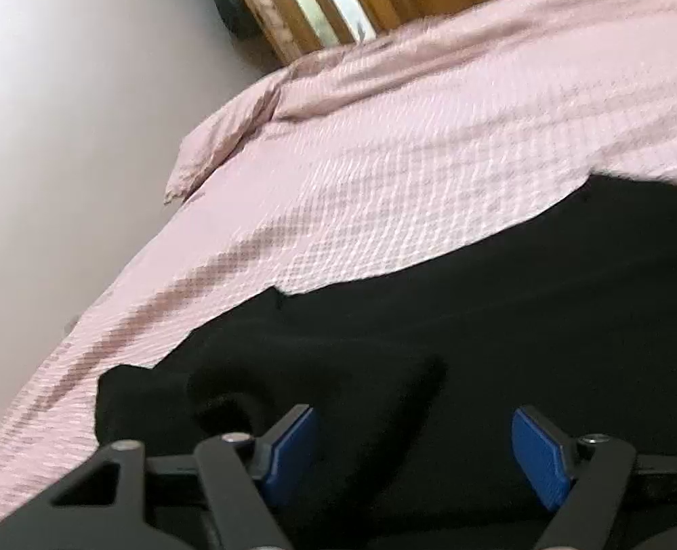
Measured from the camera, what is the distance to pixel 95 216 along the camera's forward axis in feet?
6.326

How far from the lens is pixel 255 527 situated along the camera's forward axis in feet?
0.213

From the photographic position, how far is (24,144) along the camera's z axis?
1.696 m

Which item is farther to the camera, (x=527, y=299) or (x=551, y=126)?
(x=551, y=126)

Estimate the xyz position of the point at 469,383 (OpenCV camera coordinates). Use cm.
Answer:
(5.7, 4.7, 21.3)

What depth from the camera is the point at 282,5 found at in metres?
2.908

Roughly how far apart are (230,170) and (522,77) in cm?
63.7

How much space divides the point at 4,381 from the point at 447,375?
1733 mm

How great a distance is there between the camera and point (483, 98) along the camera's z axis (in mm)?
558

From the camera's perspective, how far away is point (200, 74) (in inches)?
104.52

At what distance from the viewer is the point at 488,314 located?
0.808 feet

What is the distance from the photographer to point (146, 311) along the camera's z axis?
0.549 m

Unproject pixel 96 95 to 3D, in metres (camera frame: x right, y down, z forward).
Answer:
(-1.123, -0.811, 2.037)

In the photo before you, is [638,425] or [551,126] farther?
[551,126]

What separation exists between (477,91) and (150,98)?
2155 millimetres

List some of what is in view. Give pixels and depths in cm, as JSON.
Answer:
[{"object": "pink checked bedspread", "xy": [543, 101], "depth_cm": 44.5}]

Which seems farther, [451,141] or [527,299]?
[451,141]

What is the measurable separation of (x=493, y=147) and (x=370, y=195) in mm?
130
